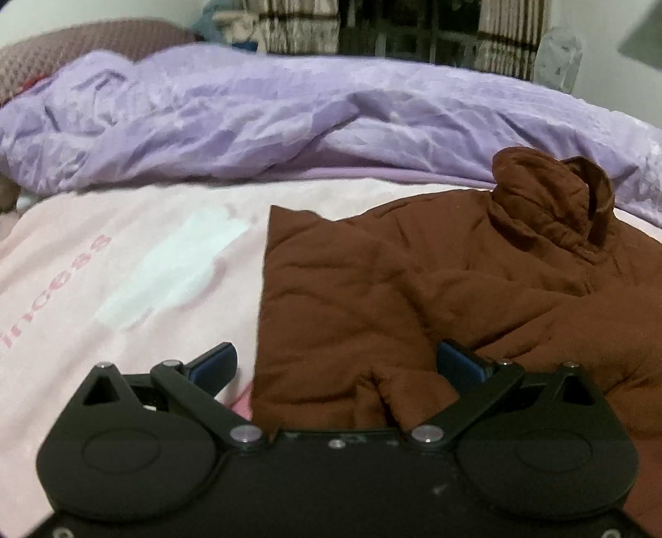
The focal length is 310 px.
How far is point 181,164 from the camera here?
26.2 cm

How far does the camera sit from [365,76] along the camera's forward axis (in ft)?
1.334

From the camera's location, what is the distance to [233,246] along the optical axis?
20.7 centimetres

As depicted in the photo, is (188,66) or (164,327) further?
(188,66)

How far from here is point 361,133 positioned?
276mm

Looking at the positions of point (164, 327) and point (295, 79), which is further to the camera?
point (295, 79)

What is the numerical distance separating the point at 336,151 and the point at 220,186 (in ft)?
0.369

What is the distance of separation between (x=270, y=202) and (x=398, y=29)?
3.040 metres

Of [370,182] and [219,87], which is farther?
[219,87]

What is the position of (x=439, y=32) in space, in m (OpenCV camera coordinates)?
(0.962, -2.247, 2.147)

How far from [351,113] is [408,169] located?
0.082 metres

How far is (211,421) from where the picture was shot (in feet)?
0.207

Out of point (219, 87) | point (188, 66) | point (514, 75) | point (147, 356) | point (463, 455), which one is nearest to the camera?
point (463, 455)

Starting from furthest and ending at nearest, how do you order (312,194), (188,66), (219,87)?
(188,66) → (219,87) → (312,194)

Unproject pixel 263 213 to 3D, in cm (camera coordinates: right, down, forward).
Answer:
(-5.7, -4.7, 23.7)

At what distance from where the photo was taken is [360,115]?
0.285 meters

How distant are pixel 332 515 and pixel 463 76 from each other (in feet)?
1.836

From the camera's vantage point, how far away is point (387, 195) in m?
0.258

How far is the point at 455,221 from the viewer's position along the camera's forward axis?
180 millimetres

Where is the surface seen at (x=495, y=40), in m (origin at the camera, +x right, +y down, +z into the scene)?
(1.039, -1.526, 1.414)

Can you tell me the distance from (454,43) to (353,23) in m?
0.963

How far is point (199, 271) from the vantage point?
0.622ft

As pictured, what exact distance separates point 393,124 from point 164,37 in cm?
167.2
